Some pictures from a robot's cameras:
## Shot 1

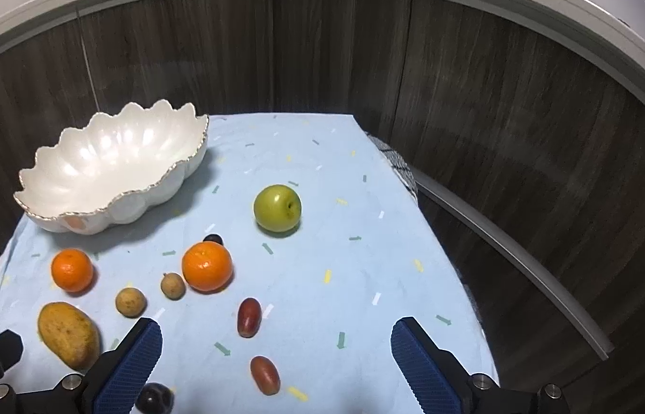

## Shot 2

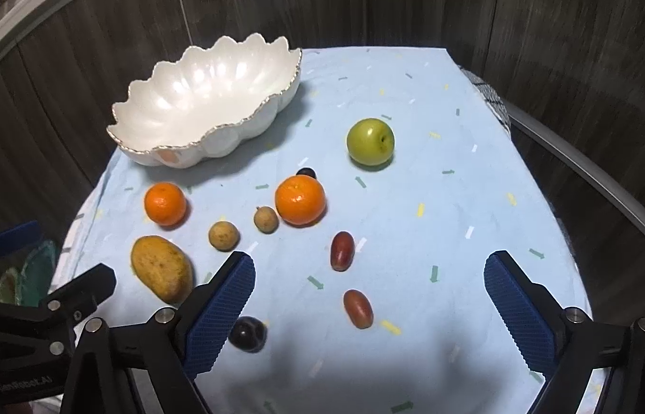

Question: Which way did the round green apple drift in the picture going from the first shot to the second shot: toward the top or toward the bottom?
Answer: toward the top

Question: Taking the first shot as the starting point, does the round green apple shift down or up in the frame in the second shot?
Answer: up

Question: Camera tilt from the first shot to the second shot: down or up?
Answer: down

